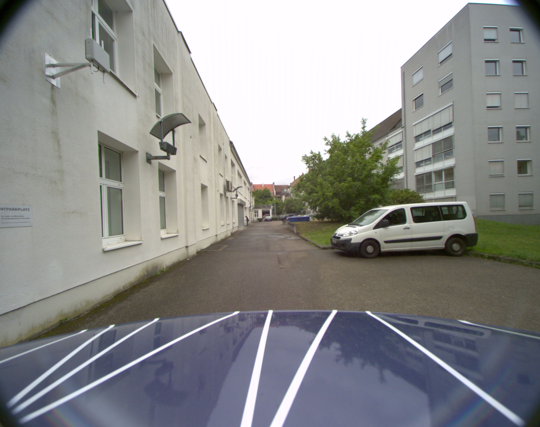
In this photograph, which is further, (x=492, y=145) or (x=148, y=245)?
(x=492, y=145)

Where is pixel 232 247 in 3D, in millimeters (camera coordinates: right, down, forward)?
(-2168, 1796, 10611)

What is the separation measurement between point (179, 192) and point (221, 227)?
6.58 meters

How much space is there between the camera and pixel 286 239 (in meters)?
13.8

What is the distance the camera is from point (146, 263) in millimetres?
4961

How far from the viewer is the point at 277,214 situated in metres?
69.1

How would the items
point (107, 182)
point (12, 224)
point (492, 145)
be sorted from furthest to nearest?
1. point (492, 145)
2. point (107, 182)
3. point (12, 224)

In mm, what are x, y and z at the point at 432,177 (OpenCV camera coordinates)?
(17910, -4232, 21027)

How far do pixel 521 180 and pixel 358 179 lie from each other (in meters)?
16.2

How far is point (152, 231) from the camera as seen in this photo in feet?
17.4

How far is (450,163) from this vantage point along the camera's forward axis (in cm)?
1932

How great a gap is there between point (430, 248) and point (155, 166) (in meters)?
9.24

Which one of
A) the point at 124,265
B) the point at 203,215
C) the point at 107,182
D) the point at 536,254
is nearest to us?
the point at 124,265

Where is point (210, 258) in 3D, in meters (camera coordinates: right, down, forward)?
(-2.58, 1.80, 8.06)

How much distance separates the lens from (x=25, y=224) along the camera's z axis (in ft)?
8.25

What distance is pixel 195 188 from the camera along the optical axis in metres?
8.63

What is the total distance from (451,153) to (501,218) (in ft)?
26.2

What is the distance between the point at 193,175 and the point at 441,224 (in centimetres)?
971

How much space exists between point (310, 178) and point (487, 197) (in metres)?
16.1

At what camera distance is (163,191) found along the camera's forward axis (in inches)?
262

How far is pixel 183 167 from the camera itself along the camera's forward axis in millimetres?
7232

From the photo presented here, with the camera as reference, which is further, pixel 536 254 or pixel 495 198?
pixel 495 198
